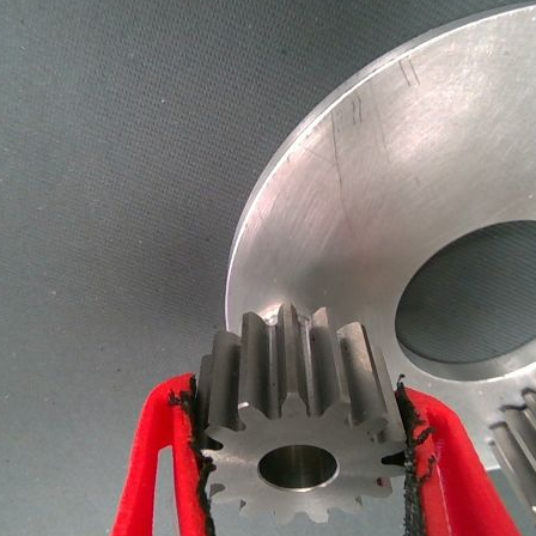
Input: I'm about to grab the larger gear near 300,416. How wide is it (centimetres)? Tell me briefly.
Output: About 3.5 cm.
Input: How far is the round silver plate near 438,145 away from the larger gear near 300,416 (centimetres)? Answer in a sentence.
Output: It comes to 6.4 cm.
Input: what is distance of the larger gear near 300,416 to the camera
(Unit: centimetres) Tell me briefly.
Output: 7.9 cm, roughly.
